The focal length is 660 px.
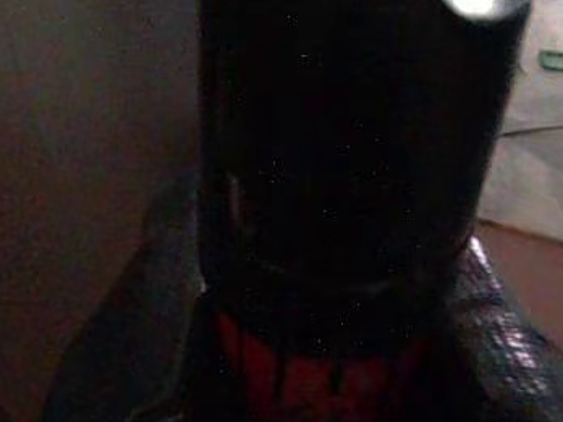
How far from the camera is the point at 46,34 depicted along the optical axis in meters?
0.523

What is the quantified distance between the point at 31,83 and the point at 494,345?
522mm

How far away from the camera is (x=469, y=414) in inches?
2.45

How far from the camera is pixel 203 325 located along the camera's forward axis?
0.065 meters

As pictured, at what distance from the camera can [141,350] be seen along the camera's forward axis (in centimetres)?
6.1

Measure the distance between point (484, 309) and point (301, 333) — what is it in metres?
0.018

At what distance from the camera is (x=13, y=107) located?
507 millimetres

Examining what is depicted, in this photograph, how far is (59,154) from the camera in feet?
1.930

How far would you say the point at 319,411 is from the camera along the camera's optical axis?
6.9cm

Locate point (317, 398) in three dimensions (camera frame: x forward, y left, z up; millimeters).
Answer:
(67, -4, -18)

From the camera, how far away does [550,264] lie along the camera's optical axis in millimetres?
1032

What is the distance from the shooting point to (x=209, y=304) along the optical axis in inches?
2.63

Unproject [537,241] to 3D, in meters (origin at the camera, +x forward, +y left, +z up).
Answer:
(1.065, -0.402, -0.047)

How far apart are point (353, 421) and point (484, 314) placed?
0.018m

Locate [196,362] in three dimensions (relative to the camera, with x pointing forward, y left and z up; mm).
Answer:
(62, 8, -14)
